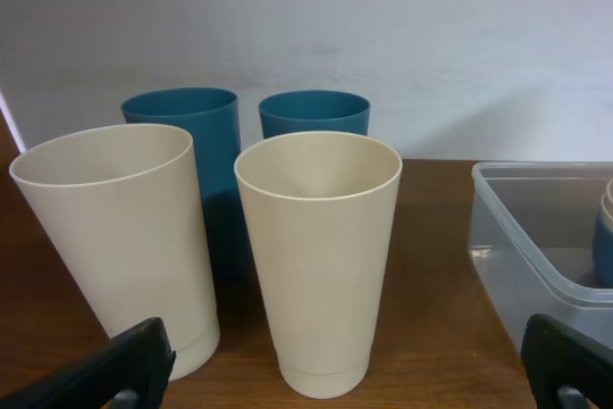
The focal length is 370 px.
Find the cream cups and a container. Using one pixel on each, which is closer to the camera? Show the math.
Cream cups: at (124, 243), depth ≈ 19.9 cm
Container: at (531, 261), depth ≈ 25.0 cm
Comparison: 19.9 < 25.0
Closer to the camera: cream cups
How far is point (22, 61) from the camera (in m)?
0.560
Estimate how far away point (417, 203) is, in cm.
50.3
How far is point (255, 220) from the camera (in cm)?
18.4
